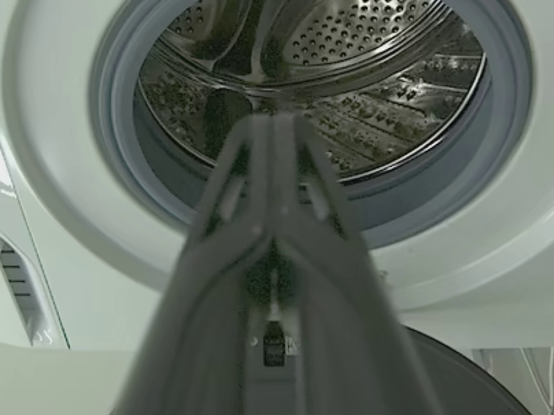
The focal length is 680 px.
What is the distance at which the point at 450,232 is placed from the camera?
63.9cm

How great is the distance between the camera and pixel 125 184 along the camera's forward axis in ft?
1.907

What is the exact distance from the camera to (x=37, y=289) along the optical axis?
26.09 inches

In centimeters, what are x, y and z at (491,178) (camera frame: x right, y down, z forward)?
(18.2, -2.6, 58.8)

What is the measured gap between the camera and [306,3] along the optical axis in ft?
2.560

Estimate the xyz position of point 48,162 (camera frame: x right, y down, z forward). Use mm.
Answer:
(-190, -38, 554)

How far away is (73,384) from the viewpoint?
4.367ft

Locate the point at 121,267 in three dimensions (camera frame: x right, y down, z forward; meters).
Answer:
(-0.147, 0.054, 0.643)

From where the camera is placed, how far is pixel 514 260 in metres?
0.648

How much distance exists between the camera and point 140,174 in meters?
0.573

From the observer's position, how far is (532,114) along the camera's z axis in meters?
0.530

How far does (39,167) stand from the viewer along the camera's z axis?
0.556 metres
